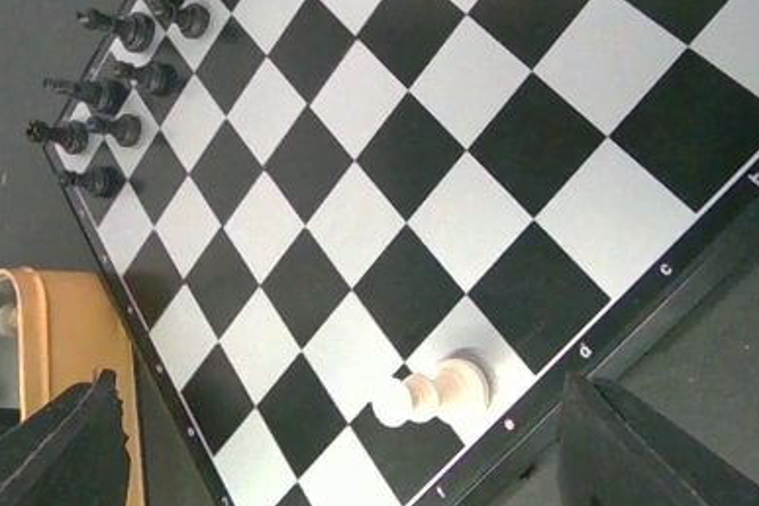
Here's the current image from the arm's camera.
Tell me if the tool tip is pointed at the small black-and-white chequered board @ [516, 53] with no more than 2 cm of miss. Write 1 for yes and 0 for no.
0
How far does the white pawn @ [455, 395] sit to either side of the jaws? A rough figure will do.
To line the gripper up with the white pawn @ [455, 395], it needs to move 3 cm right.
How far in the gripper's pointing direction does the small black-and-white chequered board @ [516, 53] lie beyond the fingertips? A rough figure will do.
Only counting the approach direction, the small black-and-white chequered board @ [516, 53] is forward of the fingertip plane by 16 cm.
Is the gripper going to be short of the white pawn @ [455, 395] even after moving 24 cm in the direction it points? Write 1 for yes and 0 for no.
0
